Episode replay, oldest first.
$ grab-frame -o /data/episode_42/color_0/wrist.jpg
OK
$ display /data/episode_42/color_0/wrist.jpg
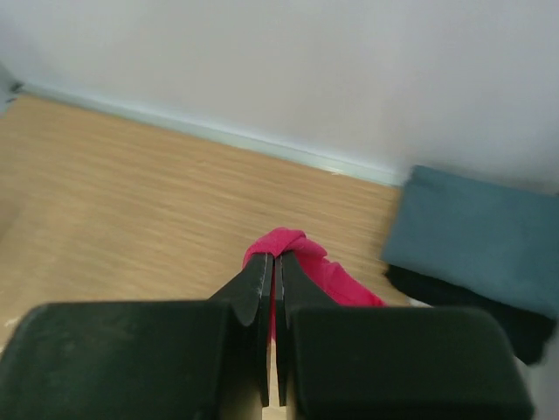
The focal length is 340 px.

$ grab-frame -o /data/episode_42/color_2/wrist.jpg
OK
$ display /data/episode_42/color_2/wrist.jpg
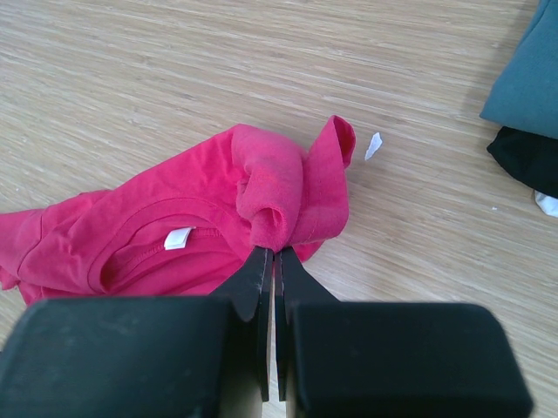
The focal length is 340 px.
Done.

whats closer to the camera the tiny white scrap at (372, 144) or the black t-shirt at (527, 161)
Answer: black t-shirt
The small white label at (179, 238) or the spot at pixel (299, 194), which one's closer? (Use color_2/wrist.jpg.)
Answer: spot at pixel (299, 194)
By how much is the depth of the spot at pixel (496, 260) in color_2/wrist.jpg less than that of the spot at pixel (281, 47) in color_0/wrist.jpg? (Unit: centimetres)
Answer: 19.5
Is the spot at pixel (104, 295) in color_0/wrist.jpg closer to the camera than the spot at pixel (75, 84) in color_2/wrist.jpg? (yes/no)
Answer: No
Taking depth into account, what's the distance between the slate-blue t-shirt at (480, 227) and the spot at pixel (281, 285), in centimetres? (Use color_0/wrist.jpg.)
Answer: 49.4
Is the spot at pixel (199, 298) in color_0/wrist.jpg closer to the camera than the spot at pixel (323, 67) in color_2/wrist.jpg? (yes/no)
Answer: No
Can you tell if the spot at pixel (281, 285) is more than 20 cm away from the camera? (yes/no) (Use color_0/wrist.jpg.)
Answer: No
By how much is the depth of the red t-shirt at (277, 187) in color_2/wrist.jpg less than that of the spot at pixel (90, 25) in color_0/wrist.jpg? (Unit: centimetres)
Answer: 41.7
